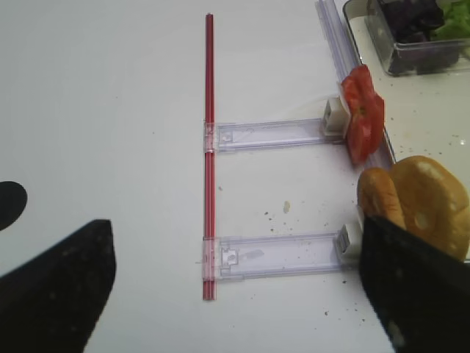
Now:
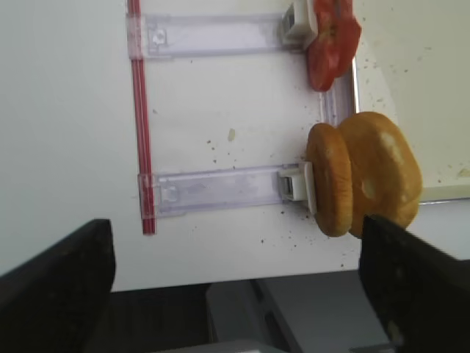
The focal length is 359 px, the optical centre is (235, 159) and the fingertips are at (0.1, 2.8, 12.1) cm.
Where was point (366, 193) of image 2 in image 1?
[420, 226]
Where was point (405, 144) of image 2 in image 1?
[441, 167]
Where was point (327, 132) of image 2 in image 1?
[370, 170]
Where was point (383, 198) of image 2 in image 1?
[436, 221]
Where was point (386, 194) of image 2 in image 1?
[437, 214]
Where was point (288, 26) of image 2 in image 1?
[327, 118]
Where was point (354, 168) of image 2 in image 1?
[404, 208]
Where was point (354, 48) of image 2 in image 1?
[382, 117]
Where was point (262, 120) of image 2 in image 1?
[314, 195]
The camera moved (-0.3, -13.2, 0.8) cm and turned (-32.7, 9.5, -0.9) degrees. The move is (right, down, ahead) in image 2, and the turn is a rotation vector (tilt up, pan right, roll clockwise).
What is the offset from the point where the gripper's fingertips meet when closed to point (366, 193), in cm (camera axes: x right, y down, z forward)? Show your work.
Same point in image 1: (420, 226)
Lens distortion: small
With the camera's turn undone = (420, 226) rotated by (32.7, -9.5, 0.9) degrees = (358, 18)
Disparity in y = 18 - 193 = -175 px
Pixels from centre = 18 - 159 = -141 px
Depth = (focal length × move down - pixels from centre × move ahead) / disparity = (359 × (-13.2) - (-141) × 0.8) / (-175) = (-4738.8 - (-112.8)) / (-175) = -4626 / (-175) = 26.4 cm
Right of the camera = (x - centre x) × depth / focal length = (366 - 235) × 26.4 / 359 = 9.6 cm
Down from the camera = (y - centre y) × depth / focal length = (193 - 159) × 26.4 / 359 = 2.5 cm
Offset = (right, down, depth) - fingertips = (9.6, 2.5, 26.4) - (0.1, 2.8, 12.1) = (9.5, -0.3, 14.3) cm
Would the fingertips close on that exact spot? no
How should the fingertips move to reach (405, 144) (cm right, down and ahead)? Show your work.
Same point in image 1: (441, 167)
Lens distortion: small
With the camera's turn undone = (441, 167) rotated by (32.7, -9.5, 0.9) degrees = (394, -48)
Disparity in y = -48 - 144 = -192 px
Pixels from centre = -48 - 159 = -207 px
Depth = (focal length × move down - pixels from centre × move ahead) / disparity = (359 × (-13.2) - (-207) × 0.8) / (-192) = (-4738.8 - (-165.6)) / (-192) = -4573.2 / (-192) = 23.8 cm
Right of the camera ≈ 11.1 cm
Down from the camera ≈ -1.0 cm
Offset = (right, down, depth) - fingertips = (11.1, -1.0, 23.8) - (0.1, 2.8, 12.1) = (11.0, -3.8, 11.7) cm
Would the fingertips close on that exact spot? no
